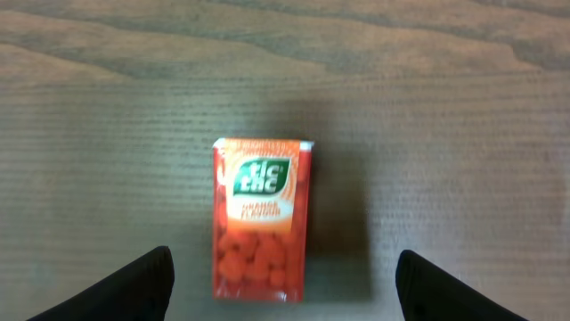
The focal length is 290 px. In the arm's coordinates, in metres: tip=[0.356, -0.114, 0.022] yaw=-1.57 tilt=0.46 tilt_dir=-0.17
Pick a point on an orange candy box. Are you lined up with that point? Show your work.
Orange candy box: at (261, 218)
Where the gripper would land: (278, 252)
Offset right in the picture ~ -0.007 m
Offset up in the picture ~ 0.014 m
Picture right, in the arm's axes = (cos(yaw), sin(yaw)) = (cos(-1.57), sin(-1.57)) = (0.001, -1.000)
Picture up, in the arm's axes = (-sin(yaw), cos(yaw)) = (1.000, 0.001)
Move = offset right * picture right + offset up * picture up = -0.007 * (0.001, -1.000) + 0.014 * (1.000, 0.001) = (0.014, 0.007) m
Target = tip + move = (0.356, -0.114) + (0.014, 0.007) = (0.370, -0.107) m
Distance to move = sqrt(0.014**2 + 0.007**2) = 0.016 m
Lined up (within 0.02 m)? 0.016 < 0.02, so yes
